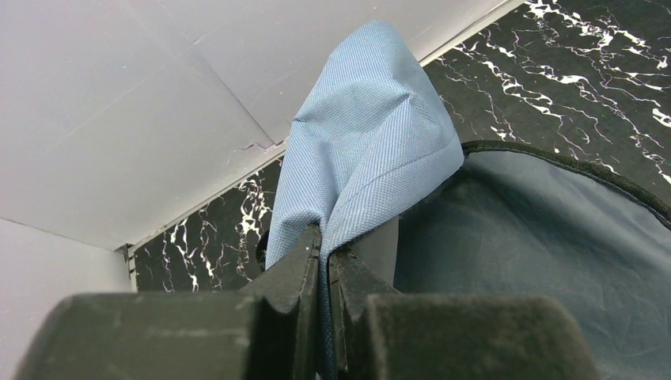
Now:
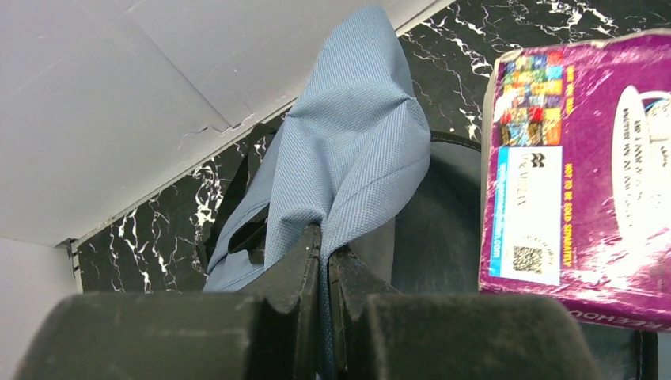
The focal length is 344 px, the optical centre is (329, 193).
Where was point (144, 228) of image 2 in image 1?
[193, 235]
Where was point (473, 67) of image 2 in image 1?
[504, 88]
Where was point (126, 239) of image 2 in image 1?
[178, 245]
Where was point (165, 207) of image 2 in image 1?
[213, 216]
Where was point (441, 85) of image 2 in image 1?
[472, 104]
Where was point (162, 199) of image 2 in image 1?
[210, 209]
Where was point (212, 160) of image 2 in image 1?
[256, 174]
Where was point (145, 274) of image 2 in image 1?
[193, 277]
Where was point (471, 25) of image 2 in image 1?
[501, 49]
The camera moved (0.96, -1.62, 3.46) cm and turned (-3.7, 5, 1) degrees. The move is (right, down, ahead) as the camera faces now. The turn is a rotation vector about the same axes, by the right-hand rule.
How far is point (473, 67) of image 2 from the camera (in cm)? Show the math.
Match in image 1: (504, 88)
Lens distortion: small
Corrected for the turn = (504, 88) rotated by (3.7, -5, -1) degrees = (469, 65)
Shift in x = 469 − 473 = -4 px, too small to triangulate
Depth by eye ≈ 49.8 cm
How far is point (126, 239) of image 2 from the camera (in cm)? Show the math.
Match in image 1: (178, 245)
Lens distortion: small
Corrected for the turn = (178, 245) rotated by (3.7, -5, -1) degrees = (143, 227)
Shift in x = 143 − 126 = 17 px
Pixels from centre = 143 − 329 = -186 px
Depth = (focal length × move right − pixels from centre × move ahead) / shift = (344 × 0.96 − (-186) × 3.46) / 17 = (330.24 − (-643.56)) / 17 = 973.8 / 17 = 57.3 cm
